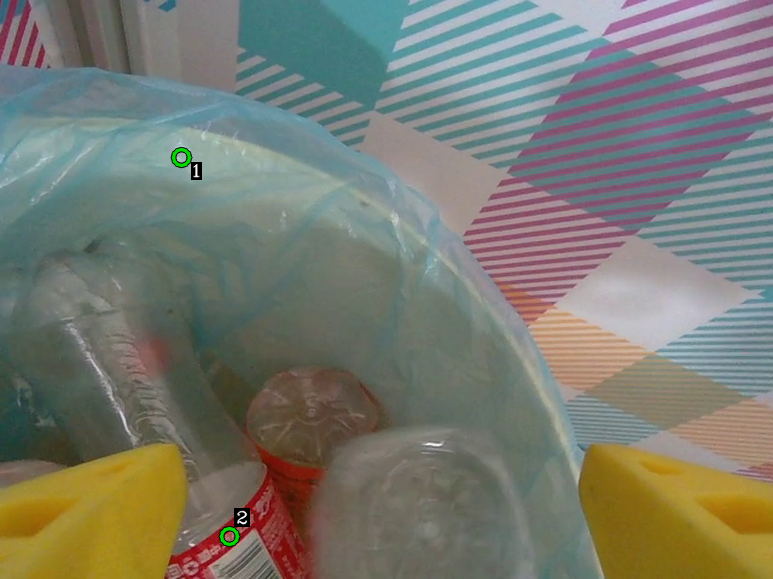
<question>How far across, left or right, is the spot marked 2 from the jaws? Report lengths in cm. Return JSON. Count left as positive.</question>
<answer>{"left_cm": 5.5}</answer>
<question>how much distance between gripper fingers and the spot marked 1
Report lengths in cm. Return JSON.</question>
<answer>{"answer_cm": 13.6}</answer>
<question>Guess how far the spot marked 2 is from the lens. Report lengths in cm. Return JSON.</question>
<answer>{"answer_cm": 17.1}</answer>
